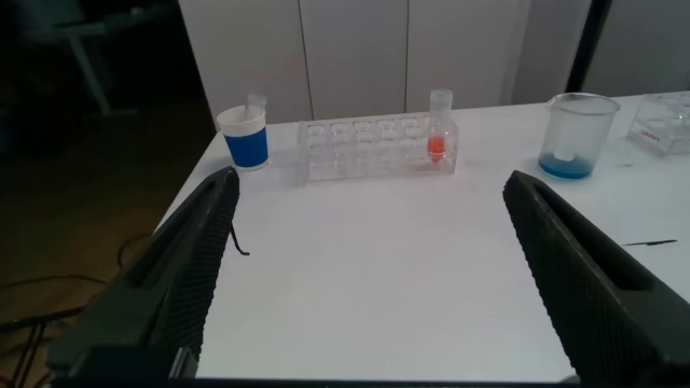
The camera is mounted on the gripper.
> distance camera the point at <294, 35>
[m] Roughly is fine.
1.3 m.
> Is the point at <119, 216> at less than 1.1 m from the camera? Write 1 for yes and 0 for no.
0
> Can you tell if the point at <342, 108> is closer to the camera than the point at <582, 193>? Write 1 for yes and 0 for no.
0
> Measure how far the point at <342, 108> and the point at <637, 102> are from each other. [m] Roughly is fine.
1.0 m.
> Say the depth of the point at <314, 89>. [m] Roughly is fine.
1.4 m.
